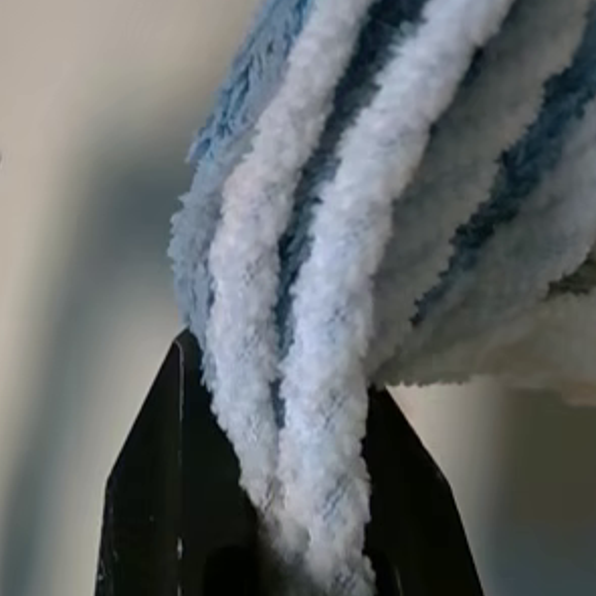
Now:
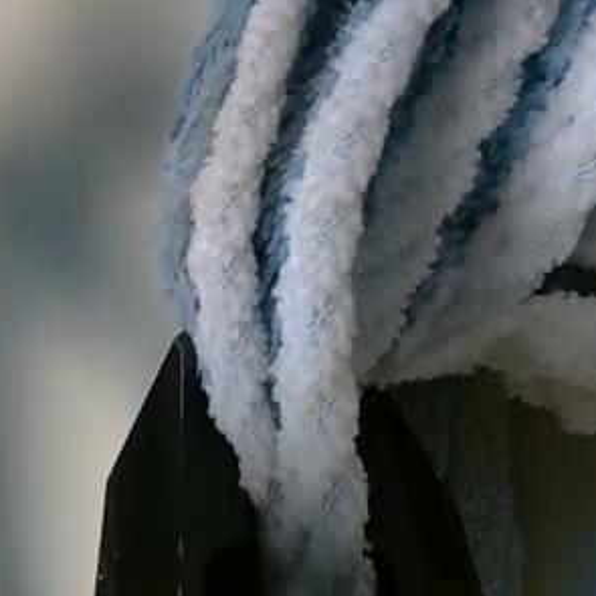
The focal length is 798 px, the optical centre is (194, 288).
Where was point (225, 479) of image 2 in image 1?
on the gripper
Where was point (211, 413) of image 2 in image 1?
on the gripper
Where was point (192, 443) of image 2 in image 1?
on the gripper
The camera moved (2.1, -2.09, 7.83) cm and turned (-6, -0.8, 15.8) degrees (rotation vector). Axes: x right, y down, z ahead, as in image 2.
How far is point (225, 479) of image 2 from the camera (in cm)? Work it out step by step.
Same point in image 1: it moves with the camera, so can't triangulate
Depth ~ 8.5 cm
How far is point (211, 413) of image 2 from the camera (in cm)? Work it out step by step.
Same point in image 1: it moves with the camera, so can't triangulate
Depth ~ 9.1 cm
